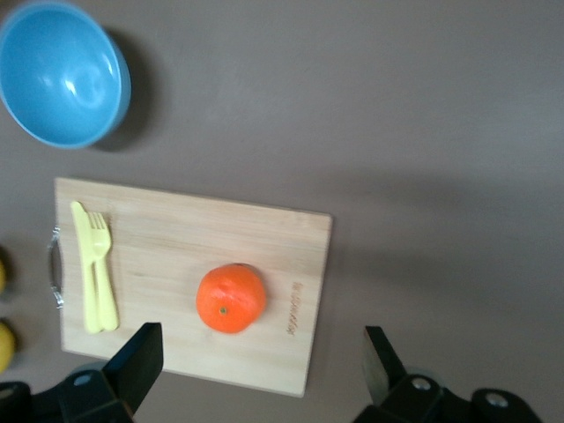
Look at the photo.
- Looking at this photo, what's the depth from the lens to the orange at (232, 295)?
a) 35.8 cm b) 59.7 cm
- a
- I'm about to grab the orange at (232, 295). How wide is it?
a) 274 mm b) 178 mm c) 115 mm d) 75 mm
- d
